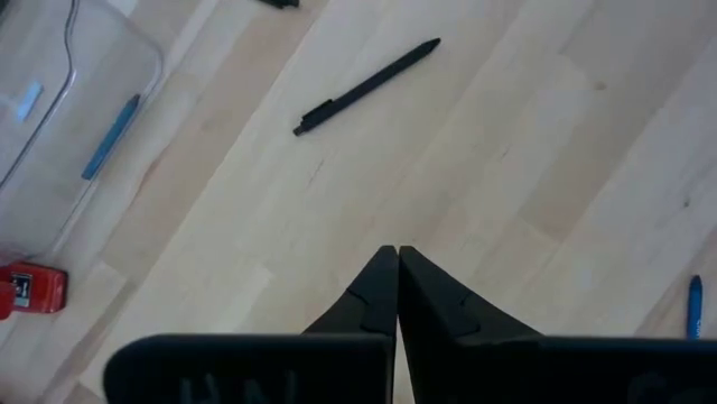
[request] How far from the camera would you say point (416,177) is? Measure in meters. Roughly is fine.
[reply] around 0.31 meters
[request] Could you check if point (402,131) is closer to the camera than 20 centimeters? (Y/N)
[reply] N
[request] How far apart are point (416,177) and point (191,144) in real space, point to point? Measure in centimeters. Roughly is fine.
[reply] around 20 centimeters
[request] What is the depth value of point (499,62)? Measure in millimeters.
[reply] around 306 millimeters
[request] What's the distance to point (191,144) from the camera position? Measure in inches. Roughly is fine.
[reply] around 13 inches
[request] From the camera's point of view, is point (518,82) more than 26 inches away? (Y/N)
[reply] N
